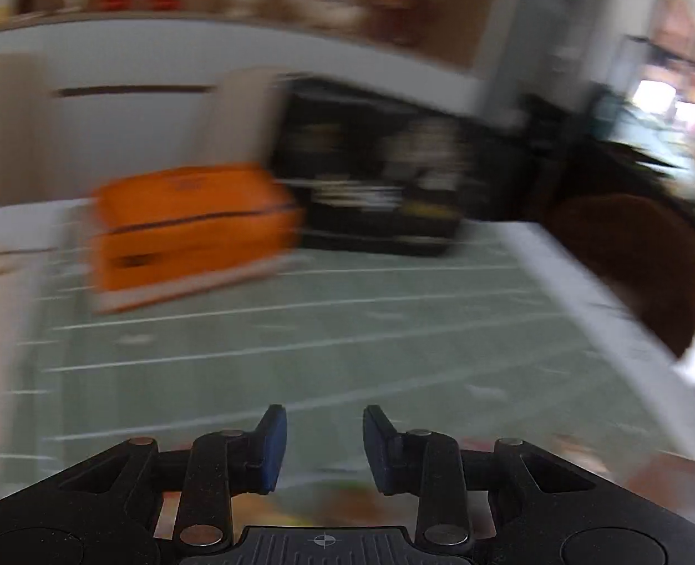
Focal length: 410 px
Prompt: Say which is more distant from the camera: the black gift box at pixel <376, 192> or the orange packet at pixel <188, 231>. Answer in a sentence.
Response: Of the black gift box at pixel <376, 192> and the orange packet at pixel <188, 231>, the one with the larger depth is the black gift box.

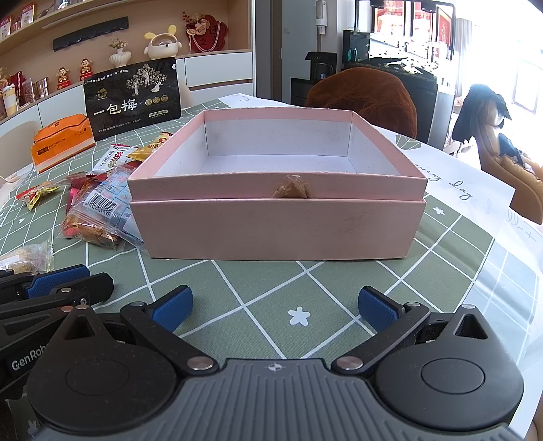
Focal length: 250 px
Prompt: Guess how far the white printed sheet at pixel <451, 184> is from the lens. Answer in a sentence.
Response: The white printed sheet at pixel <451, 184> appears at a camera distance of 28.2 cm.

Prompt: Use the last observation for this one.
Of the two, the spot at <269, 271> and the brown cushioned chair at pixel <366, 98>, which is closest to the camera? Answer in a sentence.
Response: In the comparison between the spot at <269, 271> and the brown cushioned chair at pixel <366, 98>, the closer to the camera is the spot at <269, 271>.

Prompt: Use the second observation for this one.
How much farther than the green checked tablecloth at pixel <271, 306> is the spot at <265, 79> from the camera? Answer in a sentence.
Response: Relative to the camera, the spot at <265, 79> is deeper than the green checked tablecloth at pixel <271, 306> by 278.9 cm.

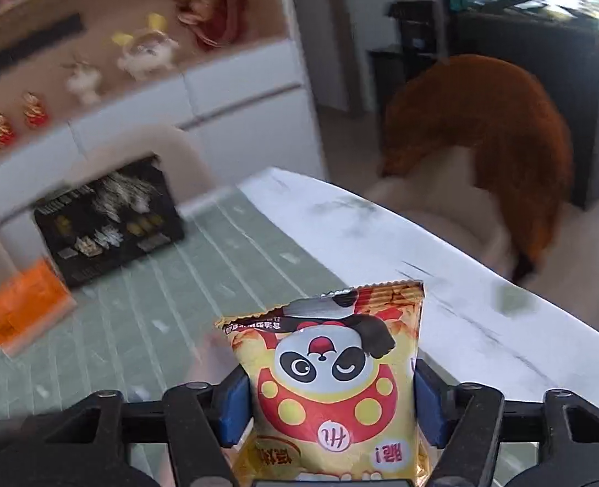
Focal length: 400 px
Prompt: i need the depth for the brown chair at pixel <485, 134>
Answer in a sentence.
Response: Looking through the camera, the brown chair at pixel <485, 134> is about 87.1 cm away.

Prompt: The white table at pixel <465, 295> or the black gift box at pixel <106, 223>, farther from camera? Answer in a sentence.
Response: Of the pair the white table at pixel <465, 295> and the black gift box at pixel <106, 223>, the one farther out is the black gift box.

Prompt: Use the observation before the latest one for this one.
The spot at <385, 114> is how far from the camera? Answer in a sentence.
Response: The distance from the camera to the spot at <385, 114> comes out to 81.1 cm.

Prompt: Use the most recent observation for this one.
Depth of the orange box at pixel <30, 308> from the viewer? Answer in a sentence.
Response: The estimated depth of the orange box at pixel <30, 308> from the camera is 54.1 cm.

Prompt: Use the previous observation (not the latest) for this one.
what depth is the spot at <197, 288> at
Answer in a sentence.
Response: The distance from the camera to the spot at <197, 288> is 16.1 cm.

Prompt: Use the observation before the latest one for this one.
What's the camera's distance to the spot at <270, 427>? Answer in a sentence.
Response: The photo places the spot at <270, 427> at a depth of 3.7 cm.

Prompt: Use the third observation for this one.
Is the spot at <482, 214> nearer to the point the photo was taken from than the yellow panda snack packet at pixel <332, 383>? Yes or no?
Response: no

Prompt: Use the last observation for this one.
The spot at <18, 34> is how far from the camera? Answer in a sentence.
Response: As far as I can tell, the spot at <18, 34> is 113.3 cm from the camera.

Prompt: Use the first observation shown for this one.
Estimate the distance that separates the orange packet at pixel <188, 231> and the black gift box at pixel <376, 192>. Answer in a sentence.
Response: In the real scene, the orange packet at pixel <188, 231> and the black gift box at pixel <376, 192> are separated by 18.9 cm, point to point.

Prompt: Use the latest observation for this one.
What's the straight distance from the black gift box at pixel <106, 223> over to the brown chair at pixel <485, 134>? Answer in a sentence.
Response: From the black gift box at pixel <106, 223> to the brown chair at pixel <485, 134> it is 82.1 cm.

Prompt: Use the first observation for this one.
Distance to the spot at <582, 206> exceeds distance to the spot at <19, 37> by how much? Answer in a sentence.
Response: The spot at <582, 206> is farther from the camera than the spot at <19, 37> by 36.7 cm.

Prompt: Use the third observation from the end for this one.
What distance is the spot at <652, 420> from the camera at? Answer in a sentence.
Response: The scene depth at the spot at <652, 420> is 31.3 cm.

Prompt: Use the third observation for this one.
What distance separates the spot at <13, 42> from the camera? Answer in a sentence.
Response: The camera sees the spot at <13, 42> at a depth of 113.3 cm.

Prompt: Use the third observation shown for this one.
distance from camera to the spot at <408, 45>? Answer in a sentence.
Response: The estimated depth of the spot at <408, 45> from the camera is 215.8 cm.

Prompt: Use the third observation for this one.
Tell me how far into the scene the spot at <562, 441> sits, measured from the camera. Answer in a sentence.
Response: The scene depth at the spot at <562, 441> is 5.8 cm.

